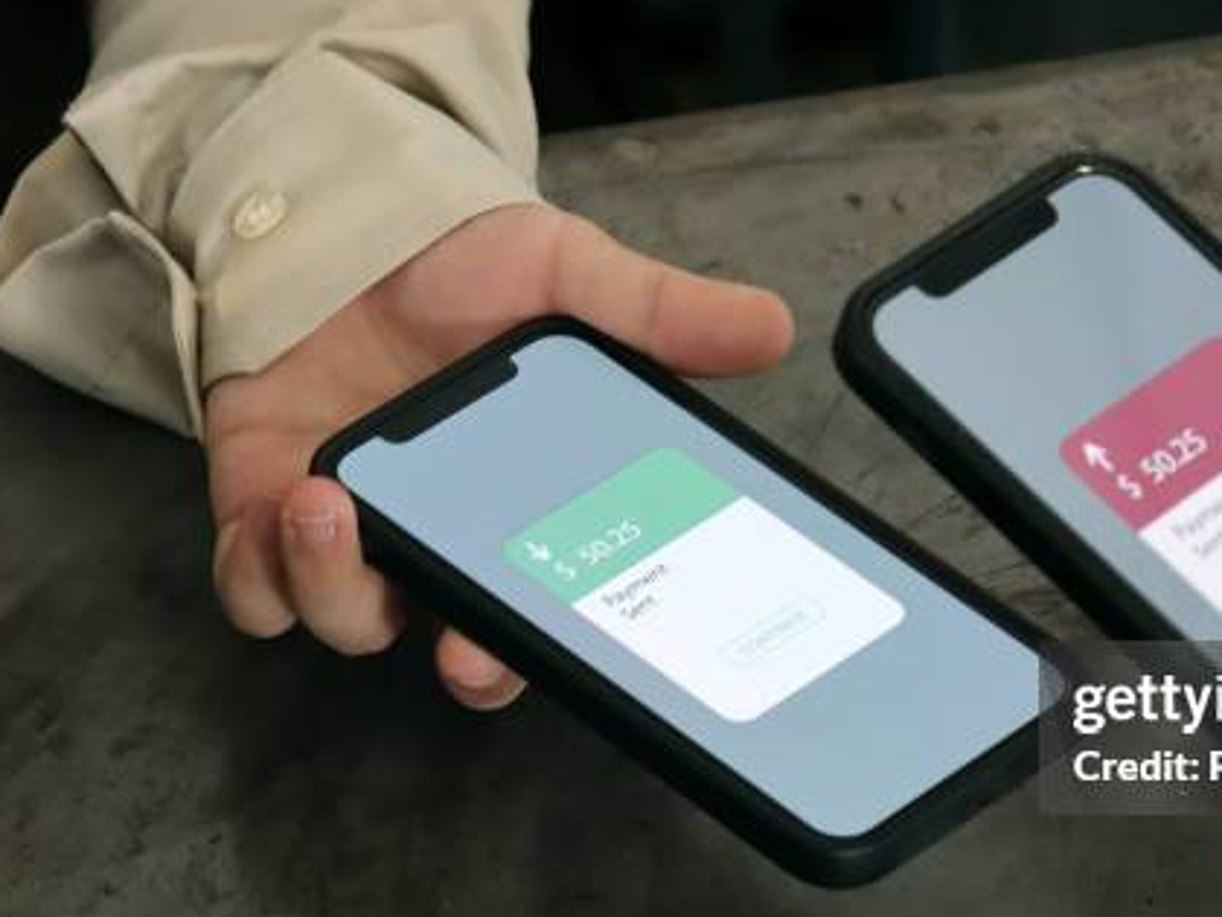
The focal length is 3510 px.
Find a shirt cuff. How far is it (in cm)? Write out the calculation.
Position in the image: (318, 205)
Edge pixels: (199, 292), (443, 114)
Size in the image = √((443 - 199)² + (292 - 114)²) = 302 px
Real size ≈ 5.8 cm
Depth = focal length · real size / size in the image = 3510 · 5.8 / 302 = 67.4 cm
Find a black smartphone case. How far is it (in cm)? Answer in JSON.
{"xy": [1115, 589], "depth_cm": 56.9}
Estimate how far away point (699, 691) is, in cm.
58.0
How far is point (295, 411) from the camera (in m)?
0.667
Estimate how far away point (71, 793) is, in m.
0.635
